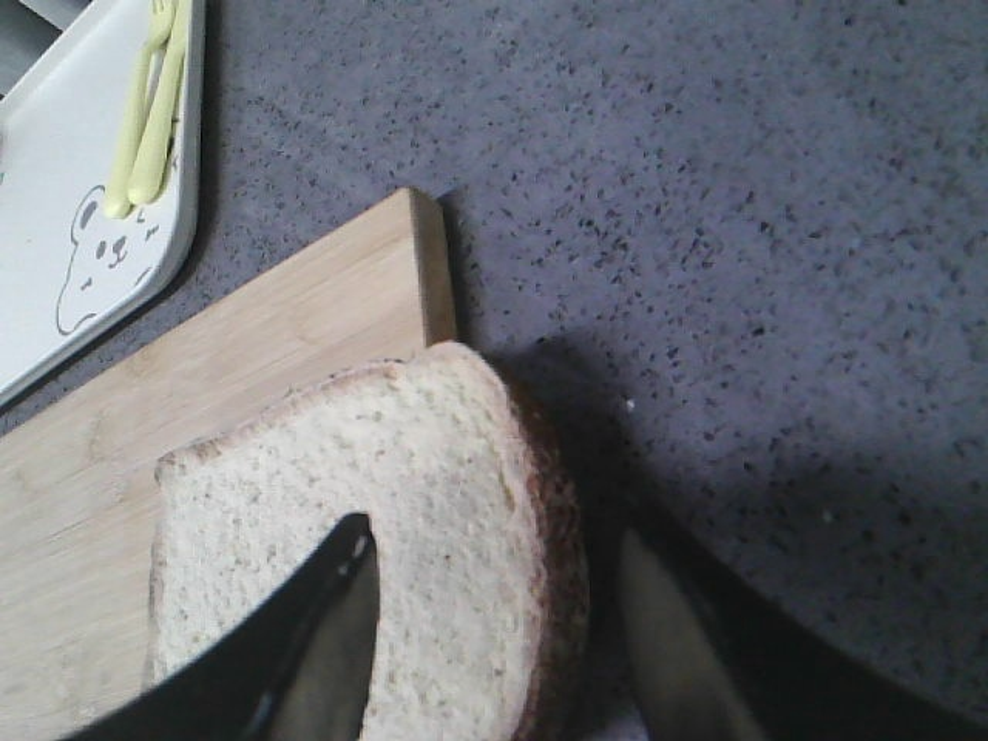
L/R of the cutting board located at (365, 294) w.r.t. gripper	left
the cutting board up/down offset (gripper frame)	up 0.4 cm
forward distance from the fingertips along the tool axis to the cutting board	13.2 cm
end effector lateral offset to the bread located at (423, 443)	left 1.9 cm
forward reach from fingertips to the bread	6.4 cm
